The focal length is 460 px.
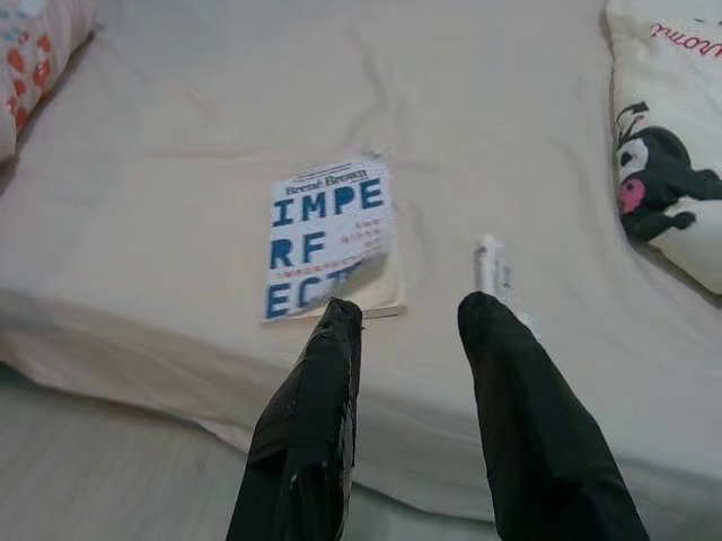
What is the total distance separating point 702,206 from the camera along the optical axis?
429mm

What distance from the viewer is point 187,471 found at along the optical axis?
2.616 feet

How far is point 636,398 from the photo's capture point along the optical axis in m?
0.400

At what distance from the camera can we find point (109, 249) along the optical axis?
1.722 feet

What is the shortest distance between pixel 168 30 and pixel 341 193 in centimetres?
56.1

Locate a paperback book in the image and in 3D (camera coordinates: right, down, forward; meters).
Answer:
(328, 241), at (-0.040, -0.031, 0.491)

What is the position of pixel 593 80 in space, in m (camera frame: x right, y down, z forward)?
(0.336, -0.284, 0.683)

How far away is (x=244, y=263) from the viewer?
0.503m

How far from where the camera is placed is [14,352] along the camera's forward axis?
0.570m

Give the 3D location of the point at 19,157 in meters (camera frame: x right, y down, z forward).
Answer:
(-0.468, -0.154, 0.618)

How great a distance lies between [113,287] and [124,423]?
47.6cm

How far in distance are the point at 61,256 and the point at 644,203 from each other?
2.117 ft

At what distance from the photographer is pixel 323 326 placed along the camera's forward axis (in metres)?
0.096

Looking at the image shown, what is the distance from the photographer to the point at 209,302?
1.568 feet

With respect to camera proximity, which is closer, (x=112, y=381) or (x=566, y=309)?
(x=566, y=309)

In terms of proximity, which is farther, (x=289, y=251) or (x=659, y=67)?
(x=659, y=67)

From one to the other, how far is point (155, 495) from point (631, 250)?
2.647 feet

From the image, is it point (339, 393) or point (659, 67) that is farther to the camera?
point (659, 67)
